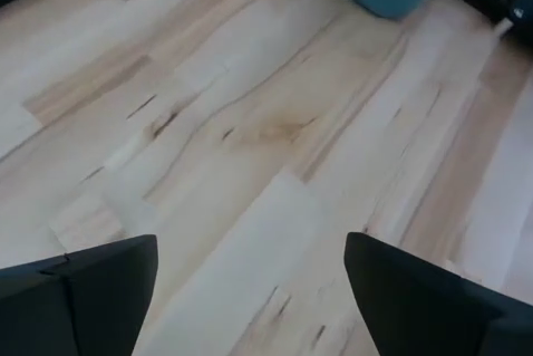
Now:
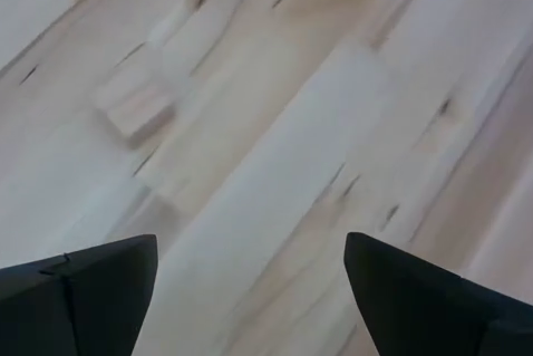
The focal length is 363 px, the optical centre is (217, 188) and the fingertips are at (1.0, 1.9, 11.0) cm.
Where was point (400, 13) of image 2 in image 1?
[327, 151]
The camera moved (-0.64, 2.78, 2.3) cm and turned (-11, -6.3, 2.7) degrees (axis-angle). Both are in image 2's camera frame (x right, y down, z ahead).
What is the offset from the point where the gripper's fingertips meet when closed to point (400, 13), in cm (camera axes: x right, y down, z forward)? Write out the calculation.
Same point in image 1: (327, 151)
Lens distortion: small
Without the rotation = (327, 151) rotated by (11, 6.3, -2.7) degrees = (374, 68)
Parallax in y = 68 - 13 = 55 px
Pixels from centre = 68 - 188 = -120 px
Depth = (focal length * move down - pixels from centre * move ahead) / parallax = (363 * 2.78 - (-120) * 2.3) / 55 = (1009.14 - (-276)) / 55 = 1285.14 / 55 = 23.4 cm
Right of the camera: about 11.9 cm
Down from the camera: about -11.4 cm
From the fingertips = (right, down, depth) - fingertips = (11.9, -11.4, 23.4) - (1.0, 1.9, 11.0) = (10.9, -13.3, 12.4) cm
Would the fingertips close on that exact spot? no
